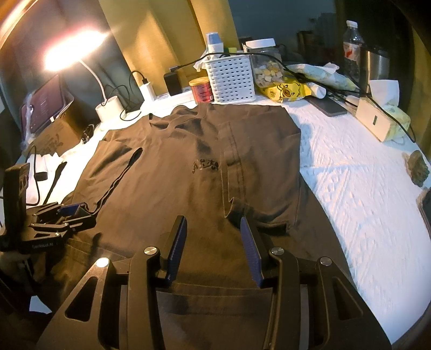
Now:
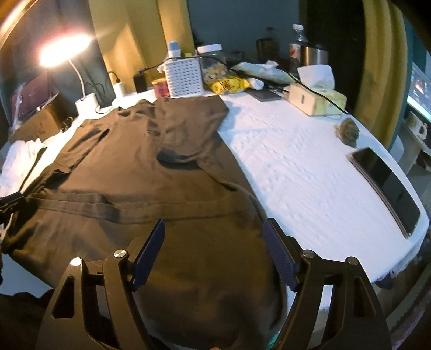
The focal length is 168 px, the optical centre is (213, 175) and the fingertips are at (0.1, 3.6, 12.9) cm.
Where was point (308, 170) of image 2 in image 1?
[391, 229]
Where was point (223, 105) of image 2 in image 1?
[292, 123]
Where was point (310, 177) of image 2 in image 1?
[392, 239]
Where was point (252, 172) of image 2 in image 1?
[346, 239]
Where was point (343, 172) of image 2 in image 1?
[415, 227]
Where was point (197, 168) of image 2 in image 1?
[284, 235]
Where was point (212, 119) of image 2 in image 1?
[288, 149]
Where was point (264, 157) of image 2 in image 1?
[354, 213]
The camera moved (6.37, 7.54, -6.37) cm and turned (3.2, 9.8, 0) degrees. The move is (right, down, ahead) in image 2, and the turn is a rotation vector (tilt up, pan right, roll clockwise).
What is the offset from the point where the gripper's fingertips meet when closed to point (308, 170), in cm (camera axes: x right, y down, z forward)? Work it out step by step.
In image 1: (391, 229)
Lens distortion: too large to triangulate
Depth ≈ 19.2 cm
Right of the camera ≈ 12.4 cm
Down from the camera ≈ -0.8 cm
Offset = (right, down, depth) − fingertips = (12.4, -0.8, 19.2) − (0.1, 3.6, 12.9) = (12.3, -4.4, 6.3) cm
If I closed now, would that point be between the fingertips? no
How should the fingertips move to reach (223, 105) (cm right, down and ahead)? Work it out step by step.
In image 1: (292, 123)
Lens distortion: too large to triangulate
Depth ≈ 31.8 cm
Right of the camera ≈ 2.2 cm
Down from the camera ≈ -14.3 cm
Offset = (right, down, depth) − fingertips = (2.2, -14.3, 31.8) − (0.1, 3.6, 12.9) = (2.1, -17.9, 18.9) cm
If I closed now, would that point be between the fingertips? no
